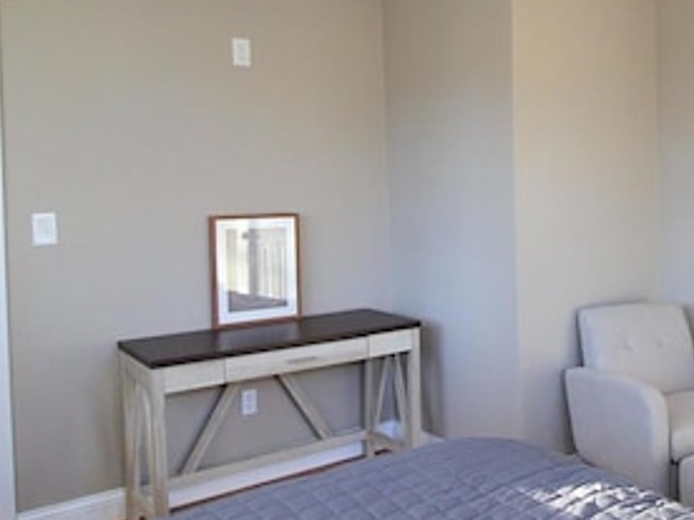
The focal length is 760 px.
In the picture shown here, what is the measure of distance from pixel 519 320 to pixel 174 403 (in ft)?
5.06

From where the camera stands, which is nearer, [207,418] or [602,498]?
[602,498]

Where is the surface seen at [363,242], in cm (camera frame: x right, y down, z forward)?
(11, -9, 396)

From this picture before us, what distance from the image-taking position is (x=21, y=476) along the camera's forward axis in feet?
10.9

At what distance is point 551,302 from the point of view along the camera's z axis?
326cm

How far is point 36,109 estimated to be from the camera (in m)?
3.23

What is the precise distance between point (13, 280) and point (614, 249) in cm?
251

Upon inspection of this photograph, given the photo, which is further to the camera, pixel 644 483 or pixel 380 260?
pixel 380 260

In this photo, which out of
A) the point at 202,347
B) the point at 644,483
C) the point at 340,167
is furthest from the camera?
the point at 340,167

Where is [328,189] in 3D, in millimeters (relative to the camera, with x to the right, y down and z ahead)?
(-68, -355, 3866)

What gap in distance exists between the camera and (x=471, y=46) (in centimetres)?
332

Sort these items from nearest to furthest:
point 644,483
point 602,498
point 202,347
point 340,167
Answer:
point 602,498, point 644,483, point 202,347, point 340,167

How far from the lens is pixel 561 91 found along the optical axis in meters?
3.23

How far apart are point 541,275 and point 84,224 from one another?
1887mm

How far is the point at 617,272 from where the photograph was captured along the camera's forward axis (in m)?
3.46

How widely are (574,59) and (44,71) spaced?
7.10 feet

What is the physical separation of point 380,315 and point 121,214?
1.23 meters

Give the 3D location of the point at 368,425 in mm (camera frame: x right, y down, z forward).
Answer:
(135, 827, 3921)

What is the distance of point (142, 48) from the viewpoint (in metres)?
3.40

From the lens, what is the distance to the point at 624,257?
3.48m

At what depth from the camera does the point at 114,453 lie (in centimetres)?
349

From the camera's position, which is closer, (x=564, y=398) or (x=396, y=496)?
(x=396, y=496)

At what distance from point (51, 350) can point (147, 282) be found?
43 cm
